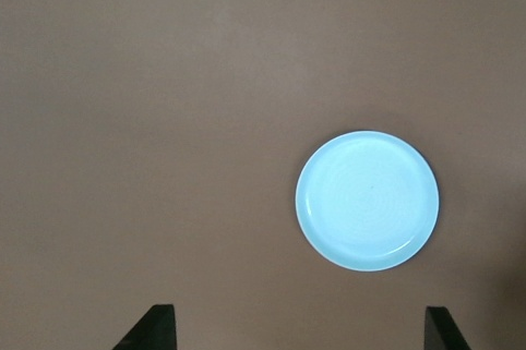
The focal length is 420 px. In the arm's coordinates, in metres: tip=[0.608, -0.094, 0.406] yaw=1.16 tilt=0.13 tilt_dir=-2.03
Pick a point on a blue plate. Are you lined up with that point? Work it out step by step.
Blue plate: pixel (368, 201)
Where the gripper would land: (358, 192)
Offset right in the image ~ 0.014 m
Offset up in the image ~ -0.012 m
Image right, in the arm's axes = (cos(yaw), sin(yaw)) = (cos(1.16), sin(1.16)) = (0.399, 0.917)
Image up, in the arm's axes = (-sin(yaw), cos(yaw)) = (-0.917, 0.399)
Move = offset right * image right + offset up * image up = 0.014 * (0.399, 0.917) + (-0.012) * (-0.917, 0.399) = (0.017, 0.008) m
Goal = tip + move = (0.608, -0.094) + (0.017, 0.008) = (0.625, -0.086) m
Distance to move = sqrt(0.017**2 + 0.008**2) = 0.019 m
Lined up (within 0.02 m)? 0.019 < 0.02, so yes
